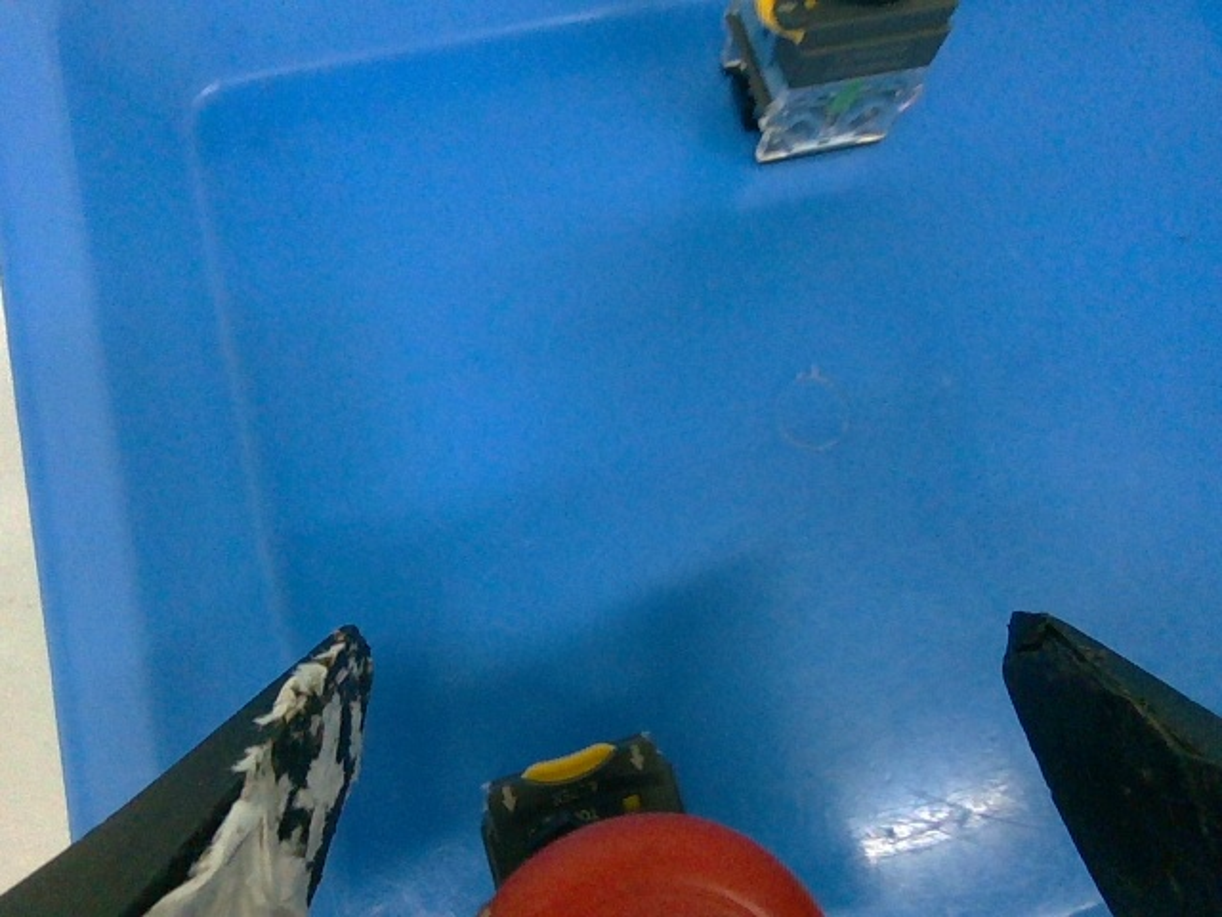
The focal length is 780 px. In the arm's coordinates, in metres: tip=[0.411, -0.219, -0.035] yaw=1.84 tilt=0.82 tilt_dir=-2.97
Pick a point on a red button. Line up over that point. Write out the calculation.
Red button: pixel (661, 875)
Spot straight below the gripper: (650, 674)
Error right in the picture: about -0.008 m
Error up in the picture: about -0.021 m
Picture right, in the arm's axes = (cos(yaw), sin(yaw)) = (cos(1.84), sin(1.84)) = (-0.266, 0.964)
Picture up, in the arm's axes = (-sin(yaw), cos(yaw)) = (-0.964, -0.266)
Move = error right * picture right + error up * picture up = -0.008 * (-0.266, 0.964) + (-0.021) * (-0.964, -0.266) = (0.022, -0.002) m
New position = tip + move = (0.411, -0.219) + (0.022, -0.002) = (0.433, -0.221) m
Length of the move = sqrt(0.022^2 + (-0.002)^2) = 0.022 m
Lined up before moving (within 0.02 m)? 0.022 >= 0.02, so no
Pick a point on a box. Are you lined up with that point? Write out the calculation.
Box: pixel (476, 381)
Spot straight below the gripper: (650, 674)
Error right in the picture: about -0.033 m
Error up in the picture: about 0.058 m
Picture right, in the arm's axes = (cos(yaw), sin(yaw)) = (cos(1.84), sin(1.84)) = (-0.266, 0.964)
Picture up, in the arm's axes = (-sin(yaw), cos(yaw)) = (-0.964, -0.266)
Move = error right * picture right + error up * picture up = -0.033 * (-0.266, 0.964) + 0.058 * (-0.964, -0.266) = (-0.047, -0.047) m
New position = tip + move = (0.411, -0.219) + (-0.047, -0.047) = (0.364, -0.266) m
Length of the move = sqrt((-0.047)^2 + (-0.047)^2) = 0.066 m
Lined up (within 0.02 m)? 0.066 >= 0.02, so no
